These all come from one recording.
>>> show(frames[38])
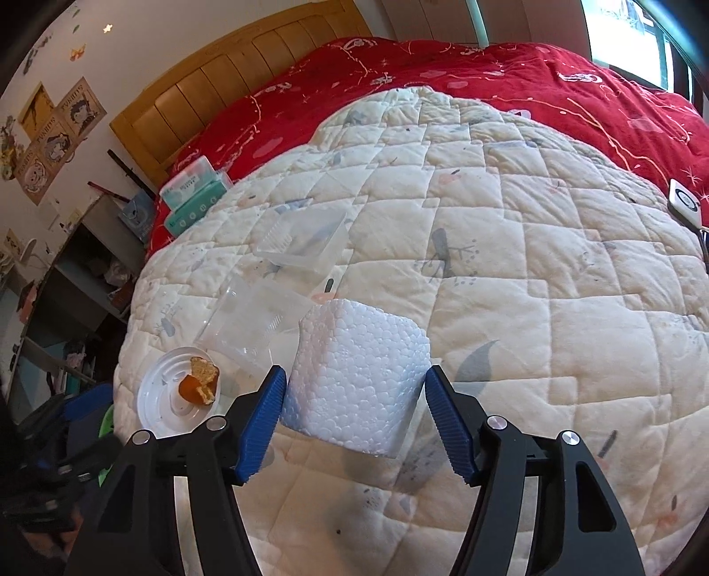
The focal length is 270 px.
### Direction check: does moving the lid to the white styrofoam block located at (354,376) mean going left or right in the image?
Right.

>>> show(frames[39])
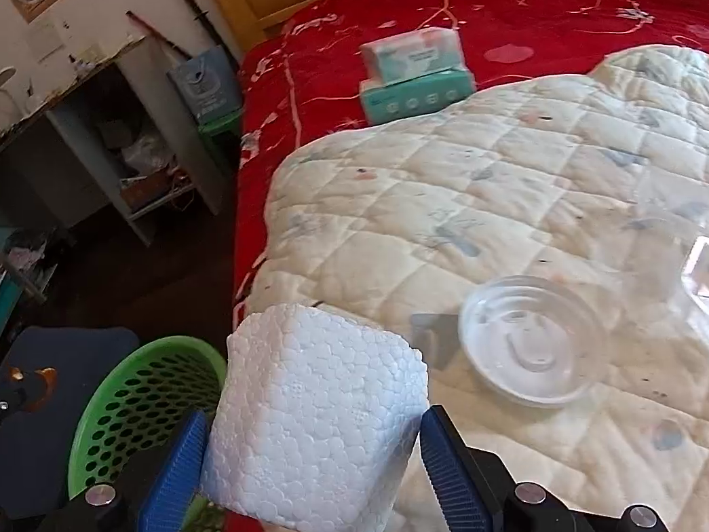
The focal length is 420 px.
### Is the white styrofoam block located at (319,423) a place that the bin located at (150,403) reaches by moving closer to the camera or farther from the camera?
Closer.

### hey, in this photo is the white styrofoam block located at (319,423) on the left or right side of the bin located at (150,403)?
Right.

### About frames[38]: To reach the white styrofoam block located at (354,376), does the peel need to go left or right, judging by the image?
Right.

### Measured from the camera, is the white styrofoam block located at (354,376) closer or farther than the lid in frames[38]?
Closer.

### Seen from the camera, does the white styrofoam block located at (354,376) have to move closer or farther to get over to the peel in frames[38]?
Farther.

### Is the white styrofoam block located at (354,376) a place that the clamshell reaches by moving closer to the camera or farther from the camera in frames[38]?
Closer.

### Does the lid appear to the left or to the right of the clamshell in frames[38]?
Left.

